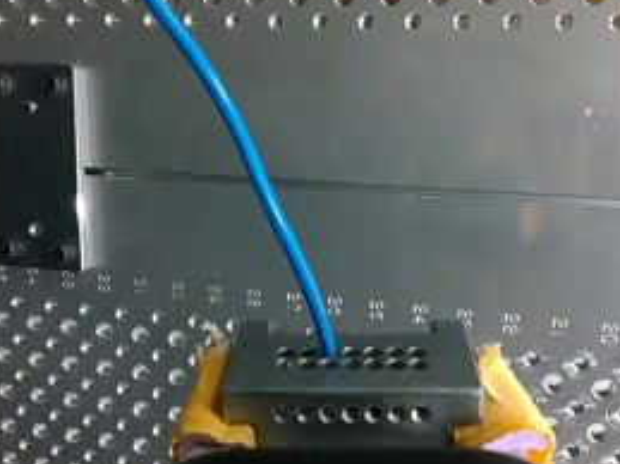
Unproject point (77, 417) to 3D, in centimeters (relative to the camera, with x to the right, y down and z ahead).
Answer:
(-12.3, 9.8, 38.3)

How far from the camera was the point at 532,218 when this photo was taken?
30.1 centimetres

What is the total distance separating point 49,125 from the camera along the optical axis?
1.167 ft

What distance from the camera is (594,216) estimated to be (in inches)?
11.57

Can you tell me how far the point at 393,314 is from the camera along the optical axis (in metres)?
0.325

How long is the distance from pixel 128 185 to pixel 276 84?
0.293 ft

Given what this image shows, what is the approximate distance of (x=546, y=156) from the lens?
0.971 ft

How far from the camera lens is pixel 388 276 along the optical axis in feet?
1.060

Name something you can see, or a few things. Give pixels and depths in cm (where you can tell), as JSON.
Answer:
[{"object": "blue cable", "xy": [245, 154]}, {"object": "black plate", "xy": [32, 168], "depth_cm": 36.3}, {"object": "table", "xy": [592, 261], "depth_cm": 29.7}]

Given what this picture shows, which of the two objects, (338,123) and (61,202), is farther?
(61,202)

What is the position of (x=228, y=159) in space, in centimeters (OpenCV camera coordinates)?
(-3.7, -3.4, 33.6)

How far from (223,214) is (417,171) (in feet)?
0.308

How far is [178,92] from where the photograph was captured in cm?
33.9

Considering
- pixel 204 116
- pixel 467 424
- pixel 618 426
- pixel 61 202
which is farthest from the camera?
pixel 61 202

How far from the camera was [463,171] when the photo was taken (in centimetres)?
30.7

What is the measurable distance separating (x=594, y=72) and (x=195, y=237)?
191 mm

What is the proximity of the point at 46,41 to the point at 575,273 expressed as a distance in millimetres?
266

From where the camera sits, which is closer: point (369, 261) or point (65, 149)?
point (369, 261)
